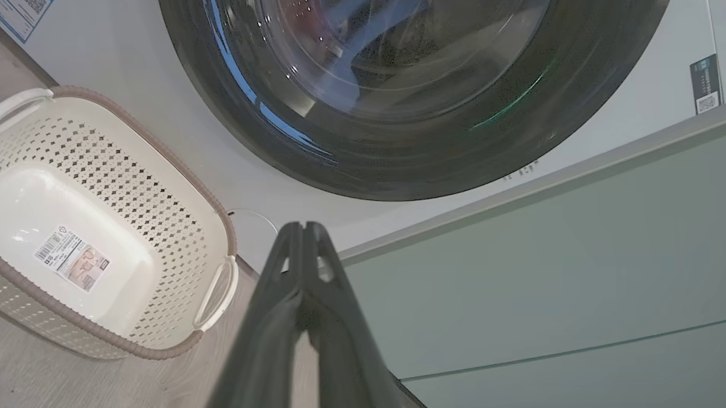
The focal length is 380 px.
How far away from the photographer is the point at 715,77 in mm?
425

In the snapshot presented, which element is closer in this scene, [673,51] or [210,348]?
[673,51]

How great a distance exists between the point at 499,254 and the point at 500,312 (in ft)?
0.51

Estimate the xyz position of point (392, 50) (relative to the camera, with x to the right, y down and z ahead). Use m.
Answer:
(0.034, -0.179, 0.441)

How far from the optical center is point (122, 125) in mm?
430

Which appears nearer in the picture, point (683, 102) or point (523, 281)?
point (683, 102)

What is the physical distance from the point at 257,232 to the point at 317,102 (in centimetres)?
27.0

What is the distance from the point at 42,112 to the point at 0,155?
0.212 ft

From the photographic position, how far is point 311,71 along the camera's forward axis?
1.526ft

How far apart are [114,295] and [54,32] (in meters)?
0.36

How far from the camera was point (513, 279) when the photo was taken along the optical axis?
25.62 inches

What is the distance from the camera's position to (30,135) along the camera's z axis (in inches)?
15.10

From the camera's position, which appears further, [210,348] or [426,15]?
[210,348]

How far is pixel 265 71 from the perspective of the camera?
434mm

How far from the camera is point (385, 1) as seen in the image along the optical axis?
0.41m

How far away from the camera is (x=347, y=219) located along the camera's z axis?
58.8 centimetres

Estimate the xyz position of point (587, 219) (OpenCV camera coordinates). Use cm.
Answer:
(30.2, 2.1, 55.2)

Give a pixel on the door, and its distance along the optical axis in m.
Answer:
(616, 37), 0.372 m
